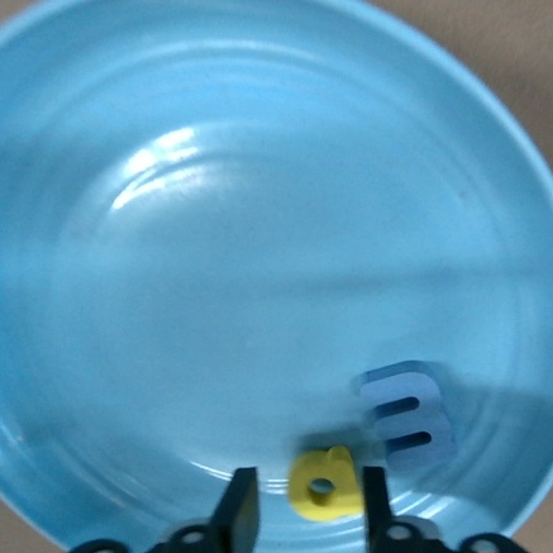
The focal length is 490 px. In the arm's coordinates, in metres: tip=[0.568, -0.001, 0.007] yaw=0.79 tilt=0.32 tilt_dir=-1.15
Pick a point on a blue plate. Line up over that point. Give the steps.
Blue plate: at (249, 253)
Going straight down, the gripper lands at: (310, 489)
Offset right in the picture ~ -0.017 m
Offset up in the picture ~ 0.079 m
Picture right, in the arm's axes = (cos(yaw), sin(yaw)) = (cos(0.79), sin(0.79)) = (0.704, 0.710)
Picture up, in the arm's axes = (-sin(yaw), cos(yaw)) = (-0.710, 0.704)
Move = offset right * picture right + offset up * picture up = -0.017 * (0.704, 0.710) + 0.079 * (-0.710, 0.704) = (-0.068, 0.044) m
Goal = tip + move = (0.568, -0.001) + (-0.068, 0.044) = (0.500, 0.043) m
Length of the move = sqrt((-0.068)**2 + 0.044**2) = 0.081 m
Lined up before moving (within 0.02 m)? 0.081 >= 0.02, so no
